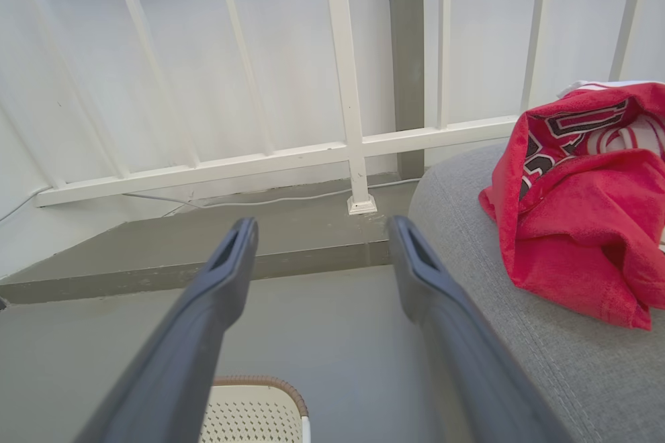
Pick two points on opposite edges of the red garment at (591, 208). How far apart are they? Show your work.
Physical size ≈ 16.3 cm
Opposite edges: (571, 309), (616, 86)
Size in the image = √((616 - 571)² + (309 - 86)²) = 227 px
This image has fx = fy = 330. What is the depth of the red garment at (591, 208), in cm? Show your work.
Depth = focal length · physical size / size in the image = 330 · 16.3 / 227 = 23.7 cm
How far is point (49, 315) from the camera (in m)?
0.830
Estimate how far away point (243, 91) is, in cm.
96.4
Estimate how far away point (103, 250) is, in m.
0.918
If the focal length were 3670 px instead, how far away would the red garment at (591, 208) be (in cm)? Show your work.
Depth = focal length · physical size / size in the image = 3670 · 16.3 / 227 = 263.5 cm
